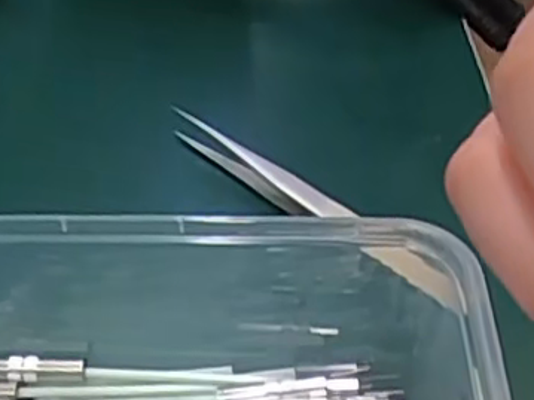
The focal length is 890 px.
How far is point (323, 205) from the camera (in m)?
0.30
